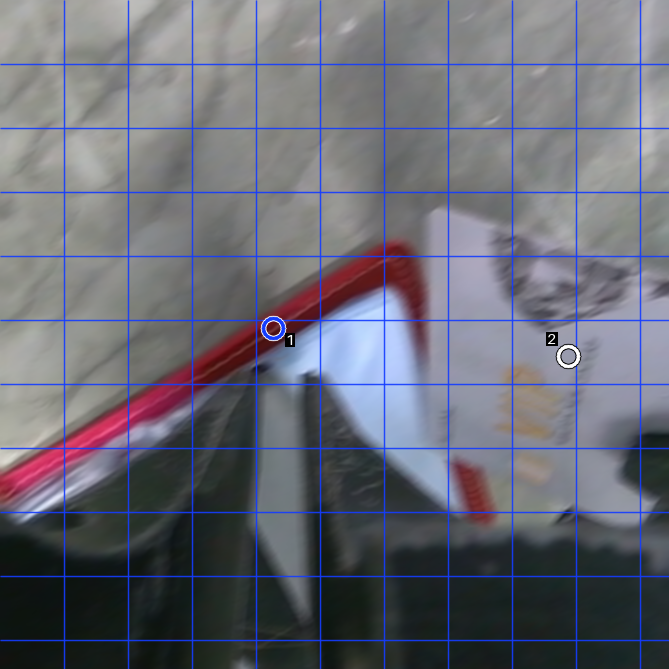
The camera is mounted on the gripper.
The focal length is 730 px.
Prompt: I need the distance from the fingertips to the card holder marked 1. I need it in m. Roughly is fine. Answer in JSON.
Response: {"result_m": 0.02}

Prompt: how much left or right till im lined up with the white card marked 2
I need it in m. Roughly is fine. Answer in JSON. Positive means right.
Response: {"right_m": 0.05}

